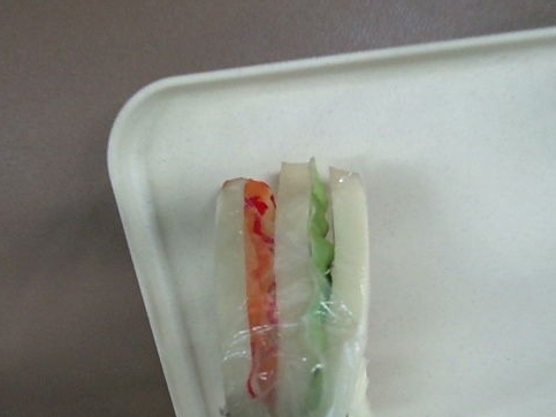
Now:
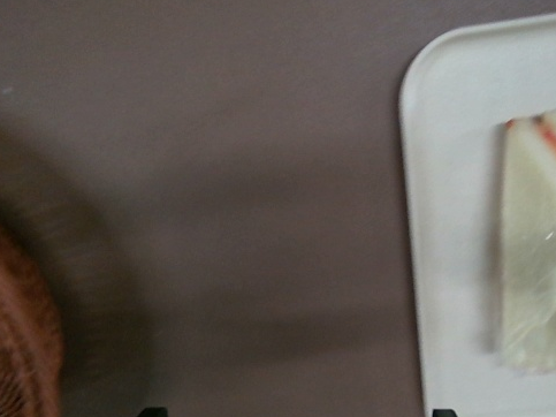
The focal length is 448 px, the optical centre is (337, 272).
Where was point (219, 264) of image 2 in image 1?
out of view
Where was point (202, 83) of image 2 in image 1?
out of view
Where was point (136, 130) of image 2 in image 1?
out of view
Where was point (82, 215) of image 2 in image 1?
out of view
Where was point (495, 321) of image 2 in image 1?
out of view
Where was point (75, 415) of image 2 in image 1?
out of view
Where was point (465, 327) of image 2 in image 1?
out of view
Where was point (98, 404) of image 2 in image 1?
out of view
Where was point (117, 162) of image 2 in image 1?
out of view
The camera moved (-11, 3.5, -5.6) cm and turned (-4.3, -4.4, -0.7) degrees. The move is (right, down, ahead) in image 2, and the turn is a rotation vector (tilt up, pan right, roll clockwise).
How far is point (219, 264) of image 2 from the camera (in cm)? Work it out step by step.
In image 1: out of view, so can't triangulate
Depth by eye ≈ 28.9 cm
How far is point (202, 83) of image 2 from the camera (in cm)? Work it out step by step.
In image 1: out of view, so can't triangulate
Depth by eye ≈ 24.8 cm
